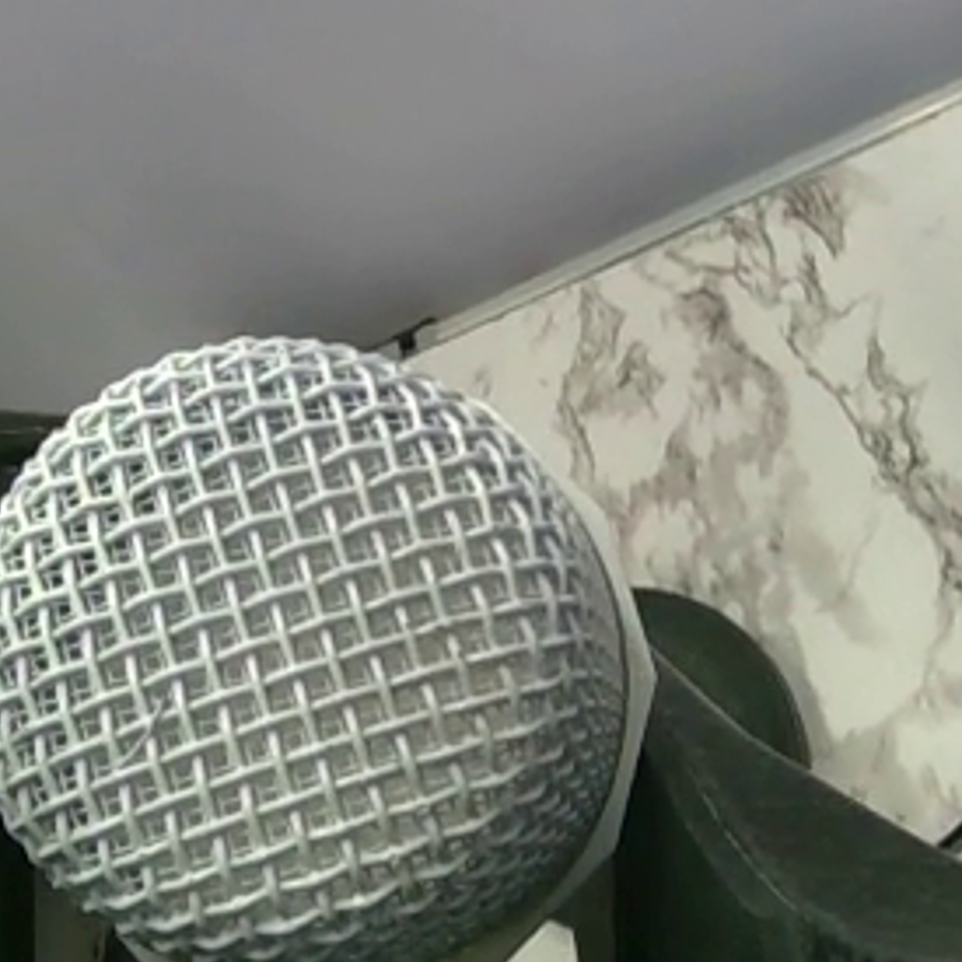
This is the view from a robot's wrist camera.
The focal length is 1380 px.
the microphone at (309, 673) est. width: 2 inches
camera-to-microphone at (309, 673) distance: 4 inches
